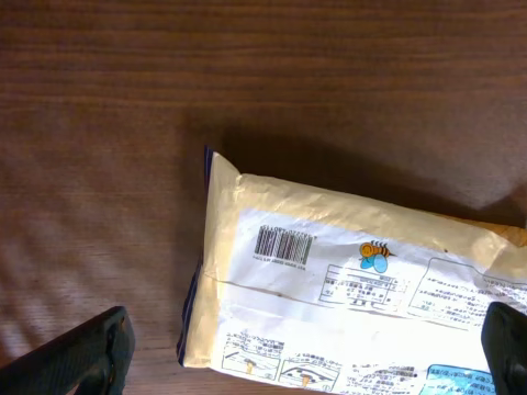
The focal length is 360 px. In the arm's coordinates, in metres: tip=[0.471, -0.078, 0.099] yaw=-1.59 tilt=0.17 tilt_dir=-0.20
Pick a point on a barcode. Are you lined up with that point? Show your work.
Barcode: pixel (281, 243)
Going straight down, the gripper lands at: (304, 227)
Gap right in the picture ≈ -0.011 m
Gap up in the picture ≈ -0.007 m
Picture right, in the arm's axes = (cos(yaw), sin(yaw)) = (cos(-1.59), sin(-1.59)) = (-0.019, -1.000)
Picture up, in the arm's axes = (-sin(yaw), cos(yaw)) = (1.000, -0.019)
Move = gap right * picture right + gap up * picture up = -0.011 * (-0.019, -1.000) + (-0.007) * (1.000, -0.019) = (-0.007, 0.011) m
Target = tip + move = (0.471, -0.078) + (-0.007, 0.011) = (0.464, -0.067) m
Distance to move = sqrt((-0.007)^2 + 0.011^2) = 0.013 m
Lined up (within 0.02 m)? 0.013 < 0.02, so yes
